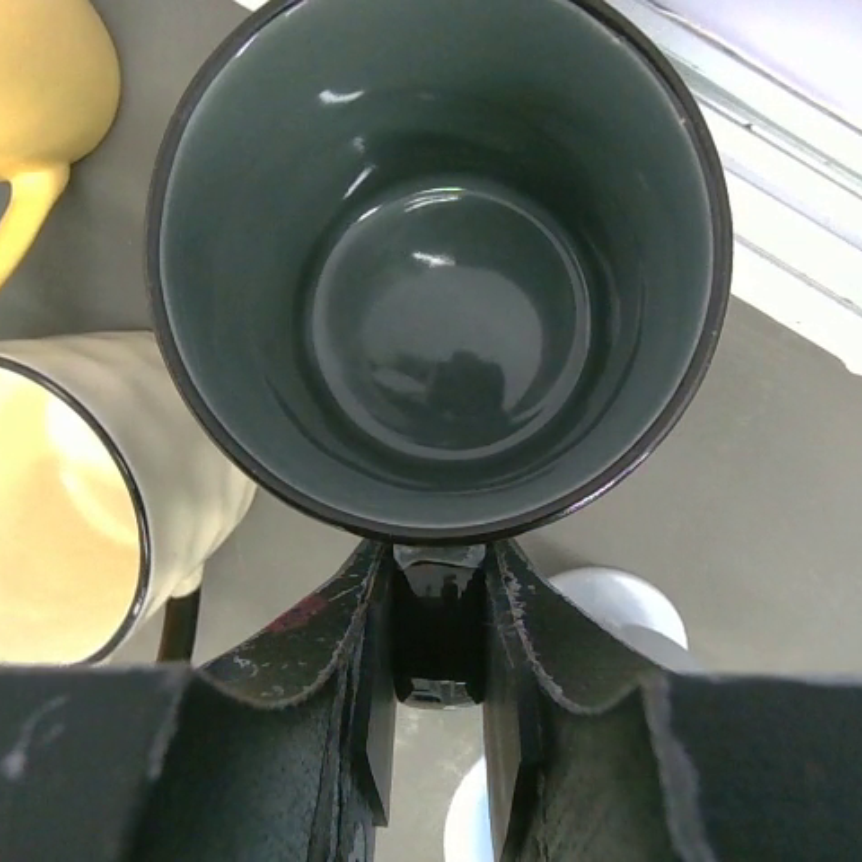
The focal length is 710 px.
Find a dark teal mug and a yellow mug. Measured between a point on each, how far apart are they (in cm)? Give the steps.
Dark teal mug: at (439, 243), depth ≈ 13.7 cm
Yellow mug: at (0, 85), depth ≈ 17.0 cm
Difference across the image ≈ 11.9 cm
Depth difference = 17.0 − 13.7 = 3.3 cm
Total distance = √(difference across the image² + depth difference²) = √(11.9² + 3.3²) = 12.3 cm
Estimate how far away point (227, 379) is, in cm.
11.3
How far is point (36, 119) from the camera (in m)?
0.188
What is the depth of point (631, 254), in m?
0.124
